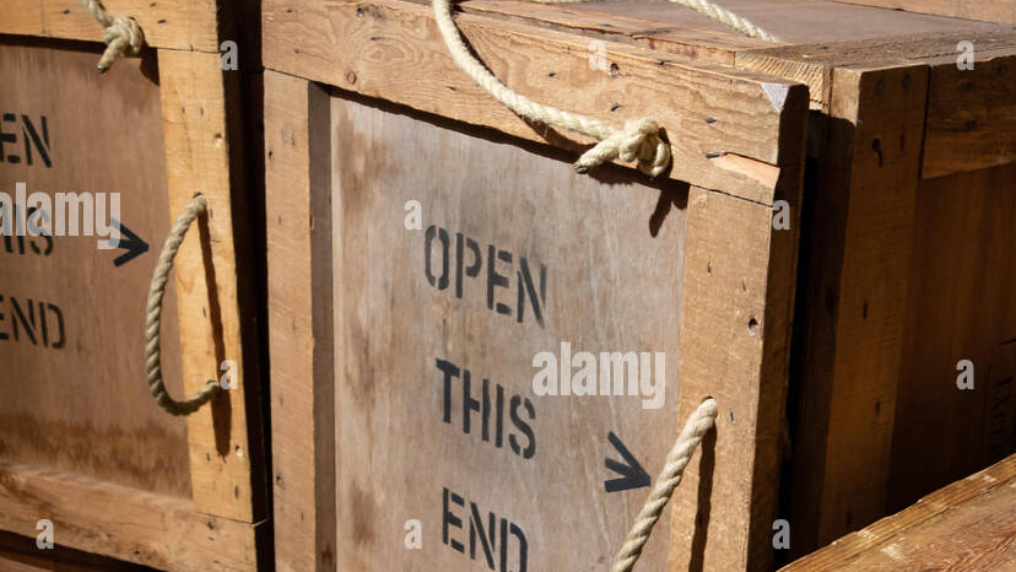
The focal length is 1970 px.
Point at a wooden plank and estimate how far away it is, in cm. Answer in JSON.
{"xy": [524, 66], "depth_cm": 174.2}
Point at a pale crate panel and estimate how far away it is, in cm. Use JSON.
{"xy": [546, 441], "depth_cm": 185.1}
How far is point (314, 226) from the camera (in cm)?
204.9
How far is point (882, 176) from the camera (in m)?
1.597
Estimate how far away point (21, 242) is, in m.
2.367
